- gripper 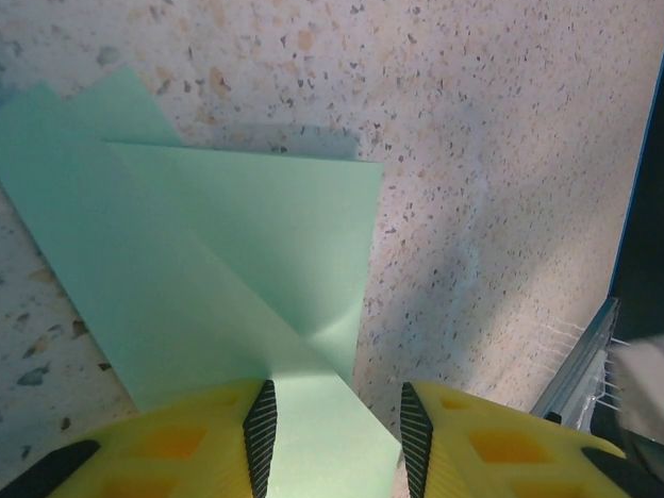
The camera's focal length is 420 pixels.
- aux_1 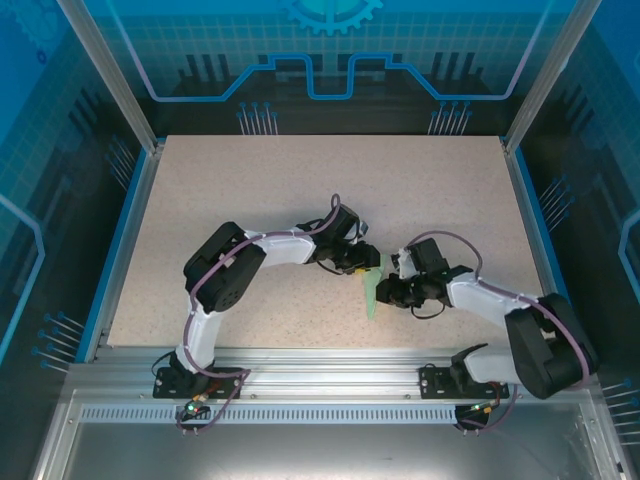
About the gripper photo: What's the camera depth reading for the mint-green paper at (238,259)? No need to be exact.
4 inches
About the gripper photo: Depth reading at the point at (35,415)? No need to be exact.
3 inches
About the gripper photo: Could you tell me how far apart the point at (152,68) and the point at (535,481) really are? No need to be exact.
3 inches
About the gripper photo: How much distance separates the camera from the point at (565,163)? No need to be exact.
9 inches
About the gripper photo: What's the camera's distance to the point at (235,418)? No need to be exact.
3 inches
